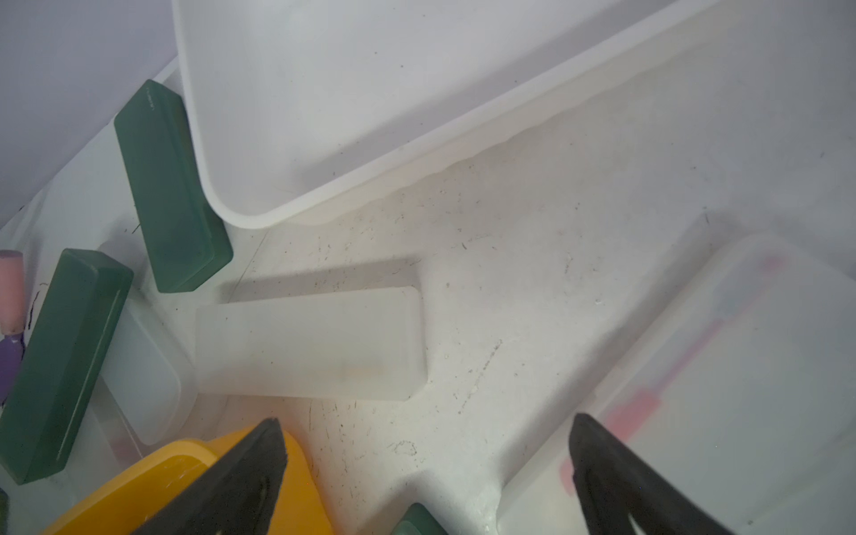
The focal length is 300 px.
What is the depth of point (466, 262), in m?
0.207
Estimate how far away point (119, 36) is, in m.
0.325
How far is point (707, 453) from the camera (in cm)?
15.6
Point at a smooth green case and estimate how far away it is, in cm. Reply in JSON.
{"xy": [188, 246], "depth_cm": 26.8}
